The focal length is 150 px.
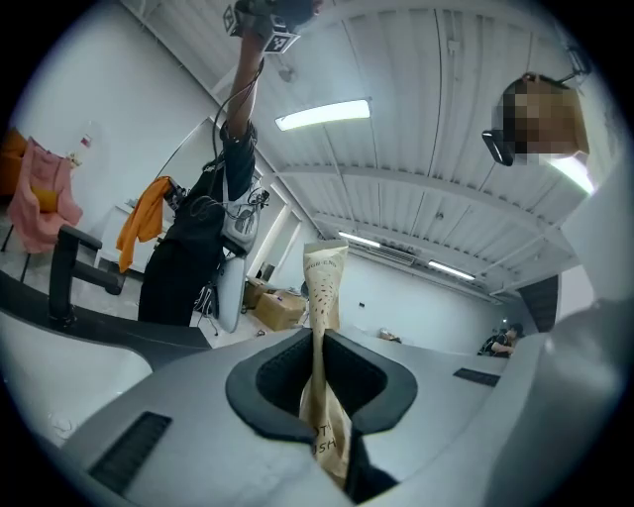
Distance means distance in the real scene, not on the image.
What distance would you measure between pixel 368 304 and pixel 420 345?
2179 mm

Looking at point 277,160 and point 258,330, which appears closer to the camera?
point 258,330

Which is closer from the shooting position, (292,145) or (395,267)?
(292,145)

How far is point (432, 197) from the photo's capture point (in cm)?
198.4

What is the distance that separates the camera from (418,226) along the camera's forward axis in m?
2.83

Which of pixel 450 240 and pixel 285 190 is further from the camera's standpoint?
pixel 285 190

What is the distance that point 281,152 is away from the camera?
8.875ft

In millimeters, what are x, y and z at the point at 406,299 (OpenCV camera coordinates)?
(2895, 1485, 4327)

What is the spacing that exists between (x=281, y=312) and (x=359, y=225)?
2.91 m

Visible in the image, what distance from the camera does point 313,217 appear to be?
15.339ft

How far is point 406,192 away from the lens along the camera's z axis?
2220 millimetres

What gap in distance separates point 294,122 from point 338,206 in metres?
2.45

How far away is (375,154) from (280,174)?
2.12 metres

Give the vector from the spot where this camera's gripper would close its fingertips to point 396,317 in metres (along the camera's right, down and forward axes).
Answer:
(2.540, 1.991, 4.159)

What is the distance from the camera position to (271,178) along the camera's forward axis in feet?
10.65

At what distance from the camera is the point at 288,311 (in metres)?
2.68

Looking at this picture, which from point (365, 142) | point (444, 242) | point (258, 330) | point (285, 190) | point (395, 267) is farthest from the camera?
point (395, 267)

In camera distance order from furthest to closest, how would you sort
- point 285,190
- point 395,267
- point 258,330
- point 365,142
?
point 395,267, point 285,190, point 258,330, point 365,142

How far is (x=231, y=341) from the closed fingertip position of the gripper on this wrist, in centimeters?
206.8

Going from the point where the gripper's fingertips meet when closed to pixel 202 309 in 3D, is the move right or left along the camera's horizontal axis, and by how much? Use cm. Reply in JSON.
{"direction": "left", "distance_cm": 154.8}

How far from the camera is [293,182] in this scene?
3.57m

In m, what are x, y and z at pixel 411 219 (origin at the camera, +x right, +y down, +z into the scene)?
(1.951, -0.720, 2.762)

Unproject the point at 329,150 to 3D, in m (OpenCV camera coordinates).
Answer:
(0.171, -1.495, 1.888)

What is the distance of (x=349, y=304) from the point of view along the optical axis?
4.98 metres

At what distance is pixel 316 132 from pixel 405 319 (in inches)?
210.89

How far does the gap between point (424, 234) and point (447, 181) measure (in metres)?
1.63

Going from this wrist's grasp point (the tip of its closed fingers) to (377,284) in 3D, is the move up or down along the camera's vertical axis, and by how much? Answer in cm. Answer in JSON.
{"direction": "down", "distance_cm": 99.5}
